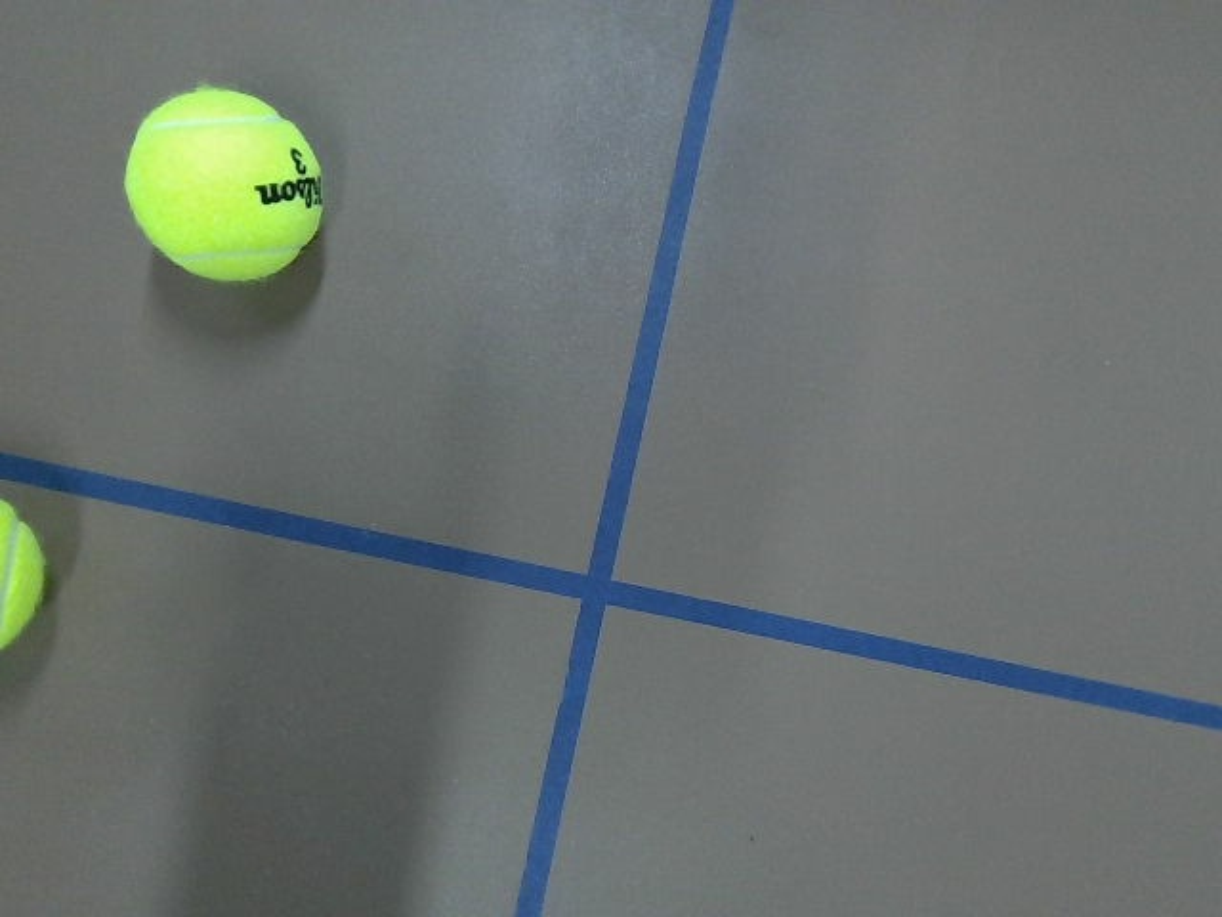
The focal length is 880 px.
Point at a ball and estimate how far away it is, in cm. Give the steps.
Location: (222, 182)
Opposite edges: (164, 252), (280, 117)
Apparent size = √((280 − 164)² + (252 − 117)²) = 178 px
Actual size ≈ 6.4 cm
Distance = focal length × actual size / apparent size = 880 × 6.4 / 178 = 31.6 cm
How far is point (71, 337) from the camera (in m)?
0.355
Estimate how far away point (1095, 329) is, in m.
0.395
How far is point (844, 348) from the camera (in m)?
0.383
